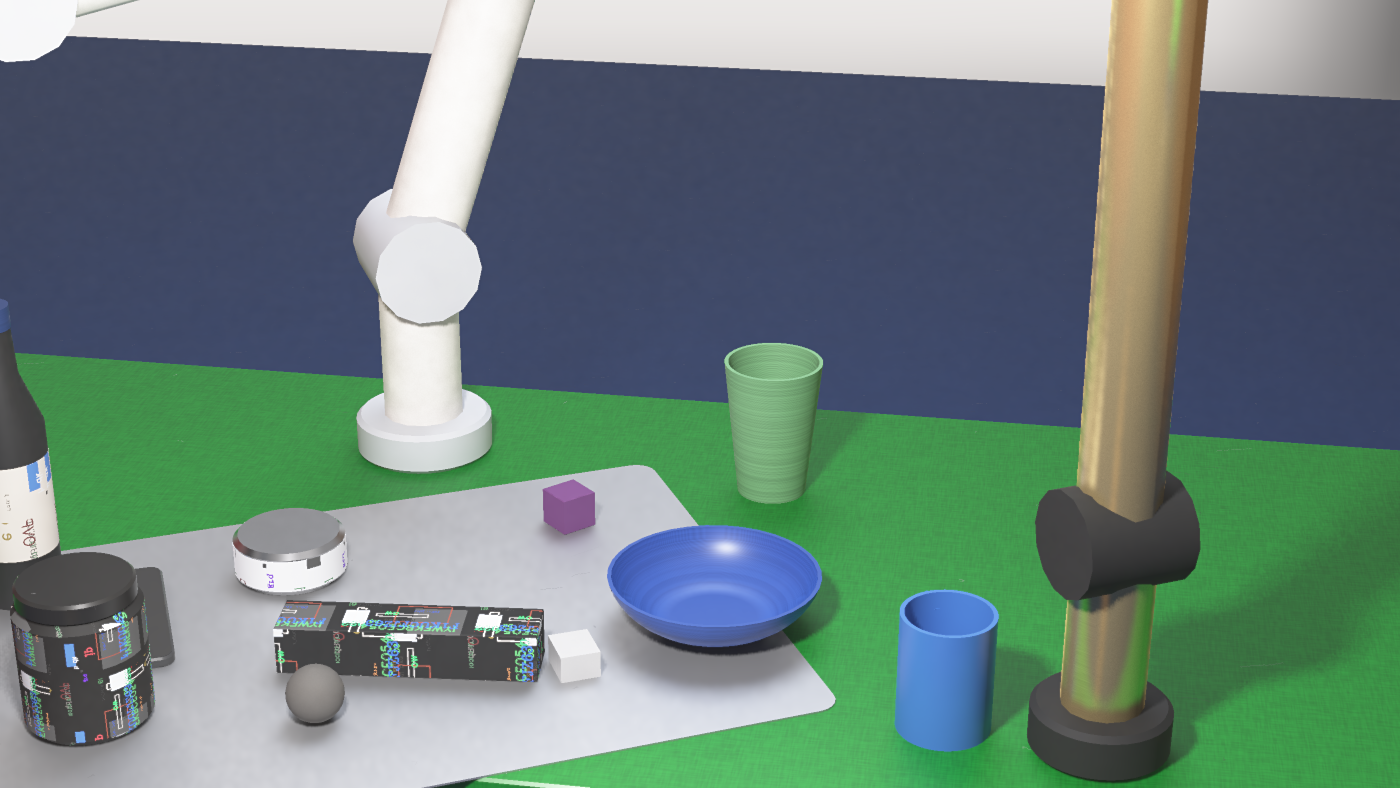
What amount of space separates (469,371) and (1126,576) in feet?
9.285

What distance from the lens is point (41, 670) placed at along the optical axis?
4.794 ft

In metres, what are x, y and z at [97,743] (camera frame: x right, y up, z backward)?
(-0.402, -0.233, -1.489)

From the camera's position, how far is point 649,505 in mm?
1821

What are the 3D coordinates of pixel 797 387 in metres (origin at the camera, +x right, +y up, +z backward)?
(0.078, 0.005, -1.779)

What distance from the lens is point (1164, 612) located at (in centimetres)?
166.4

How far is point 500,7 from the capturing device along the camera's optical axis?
176.3 centimetres

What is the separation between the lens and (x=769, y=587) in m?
1.673

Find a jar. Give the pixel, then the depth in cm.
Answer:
[82, 648], 145.3 cm

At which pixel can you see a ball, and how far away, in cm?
(315,693), 149.2 cm

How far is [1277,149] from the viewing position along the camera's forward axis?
543.2 centimetres

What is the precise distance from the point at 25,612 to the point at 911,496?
72.9 centimetres

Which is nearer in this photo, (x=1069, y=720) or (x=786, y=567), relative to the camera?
(x=1069, y=720)

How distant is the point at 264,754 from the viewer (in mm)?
1479

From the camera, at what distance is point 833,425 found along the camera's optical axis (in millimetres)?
1971

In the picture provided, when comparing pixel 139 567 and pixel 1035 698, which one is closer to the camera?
pixel 1035 698

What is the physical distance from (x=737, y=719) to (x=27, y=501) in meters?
0.546

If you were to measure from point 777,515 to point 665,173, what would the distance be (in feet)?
11.434

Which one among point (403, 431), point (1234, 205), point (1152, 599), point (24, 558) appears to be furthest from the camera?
point (1234, 205)
